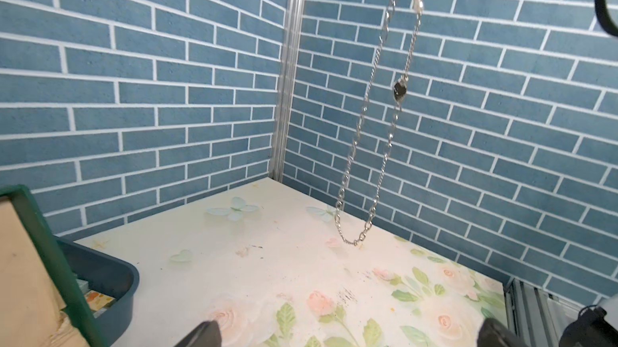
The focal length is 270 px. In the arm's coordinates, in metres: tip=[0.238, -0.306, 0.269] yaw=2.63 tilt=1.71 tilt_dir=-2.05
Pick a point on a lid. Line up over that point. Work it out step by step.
Lid: at (35, 331)
Spot straight below the gripper: below the picture
Gap right in the picture ≈ -0.227 m
Gap up in the picture ≈ 0.093 m
Picture right, in the arm's axes = (cos(yaw), sin(yaw)) = (cos(2.63), sin(2.63)) = (-0.872, 0.490)
Picture up, in the arm's axes = (-sin(yaw), cos(yaw)) = (-0.490, -0.872)
Move = gap right × picture right + gap up × picture up = -0.227 × (-0.872, 0.490) + 0.093 × (-0.490, -0.872) = (0.152, -0.192) m
Goal = tip + move = (0.238, -0.306) + (0.152, -0.192) = (0.390, -0.498) m
Length of the move = √(0.152² + (-0.192)²) = 0.245 m
Lined up before moving (within 0.02 m)? 0.245 ≥ 0.02, so no
